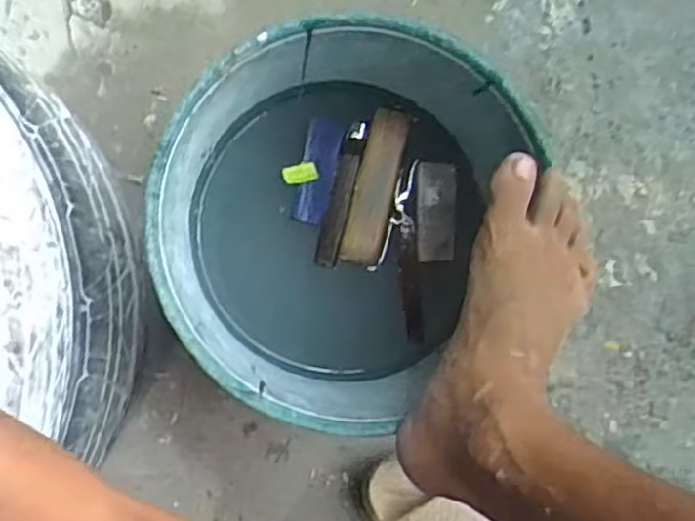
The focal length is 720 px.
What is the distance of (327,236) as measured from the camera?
69.8 centimetres

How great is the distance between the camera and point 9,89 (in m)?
0.599

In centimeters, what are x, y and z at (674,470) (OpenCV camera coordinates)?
(39.8, 25.6, 88.0)

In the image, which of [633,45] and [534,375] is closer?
[534,375]

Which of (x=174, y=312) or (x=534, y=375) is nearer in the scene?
(x=534, y=375)

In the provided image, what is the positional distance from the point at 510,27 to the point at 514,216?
446 mm

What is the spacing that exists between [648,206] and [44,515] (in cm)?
86.5

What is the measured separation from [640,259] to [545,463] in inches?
21.07

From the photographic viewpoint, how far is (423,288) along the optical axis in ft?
2.327

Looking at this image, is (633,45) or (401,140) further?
(633,45)

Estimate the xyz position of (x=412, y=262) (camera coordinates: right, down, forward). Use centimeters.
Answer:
(6.5, 0.2, 72.1)

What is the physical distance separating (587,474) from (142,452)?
1.908 ft

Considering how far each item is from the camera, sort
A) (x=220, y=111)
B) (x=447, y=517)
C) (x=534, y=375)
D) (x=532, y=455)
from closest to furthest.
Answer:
(x=532, y=455), (x=534, y=375), (x=220, y=111), (x=447, y=517)

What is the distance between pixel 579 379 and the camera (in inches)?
34.21

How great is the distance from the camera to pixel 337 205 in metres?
0.696

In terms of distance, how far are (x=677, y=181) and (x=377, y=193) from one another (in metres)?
0.412

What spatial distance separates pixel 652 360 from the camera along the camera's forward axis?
0.871m

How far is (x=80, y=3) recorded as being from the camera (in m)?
0.836

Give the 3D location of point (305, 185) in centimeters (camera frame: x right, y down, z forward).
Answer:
(-4.1, -7.2, 70.0)

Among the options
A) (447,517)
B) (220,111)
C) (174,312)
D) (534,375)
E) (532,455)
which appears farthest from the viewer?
(447,517)

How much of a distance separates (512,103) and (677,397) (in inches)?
19.95

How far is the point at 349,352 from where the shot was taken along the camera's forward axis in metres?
0.755

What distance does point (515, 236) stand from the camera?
19.53 inches
